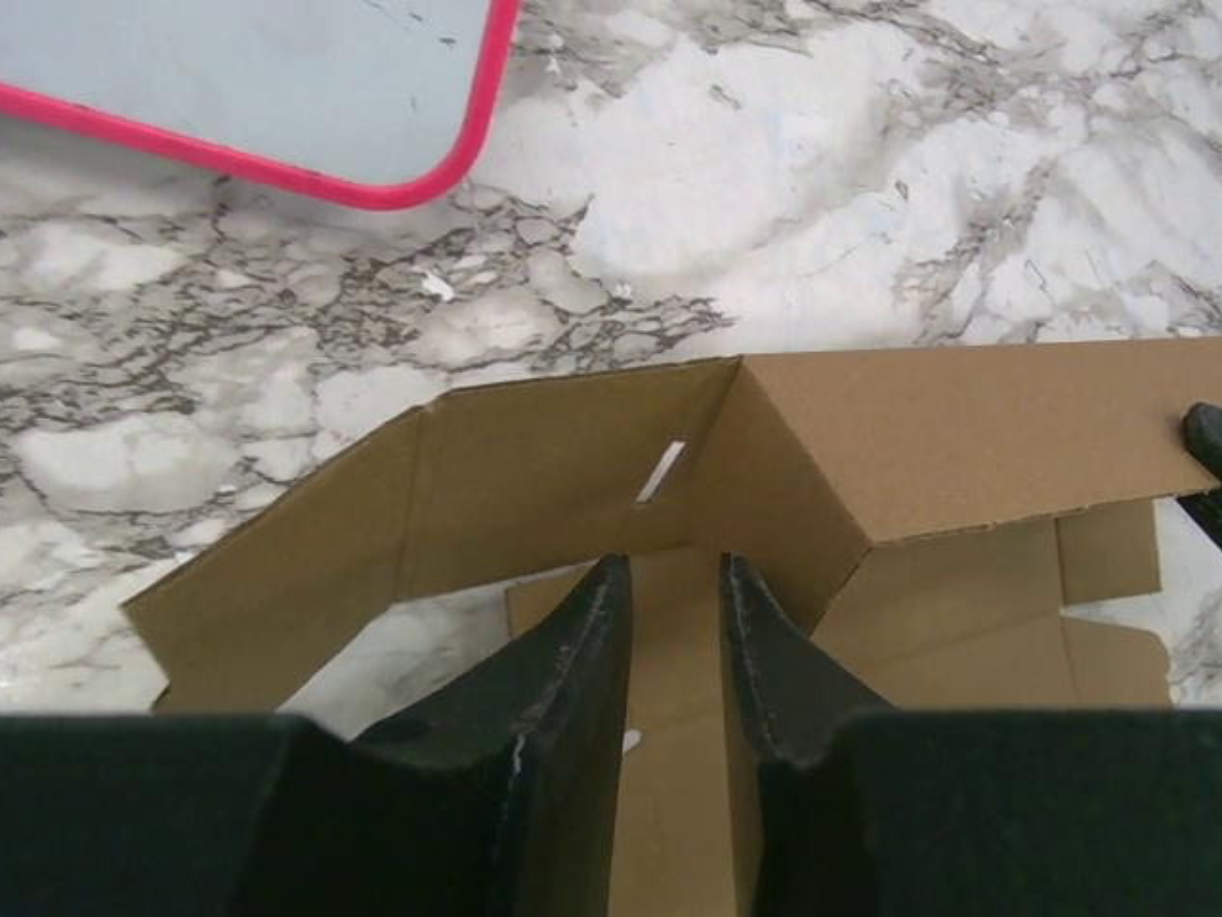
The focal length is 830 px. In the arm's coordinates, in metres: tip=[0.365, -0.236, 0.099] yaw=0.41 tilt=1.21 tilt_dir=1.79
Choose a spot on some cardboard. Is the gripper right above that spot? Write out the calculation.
Cardboard: at (928, 482)
Going straight down, the gripper lands at: (544, 619)
Error right in the image ≈ 0.033 m
Error up in the image ≈ 0.013 m
Image right, in the arm's axes = (cos(yaw), sin(yaw)) = (cos(0.41), sin(0.41)) = (0.917, 0.399)
Image up, in the arm's axes = (-sin(yaw), cos(yaw)) = (-0.399, 0.917)
Move = error right × image right + error up × image up = 0.033 × (0.917, 0.399) + 0.013 × (-0.399, 0.917) = (0.025, 0.025) m
Target = tip + move = (0.365, -0.236) + (0.025, 0.025) = (0.390, -0.211) m
Length of the move = √(0.025² + 0.025²) = 0.035 m
Lined up (within 0.02 m)? 0.035 ≥ 0.02, so no
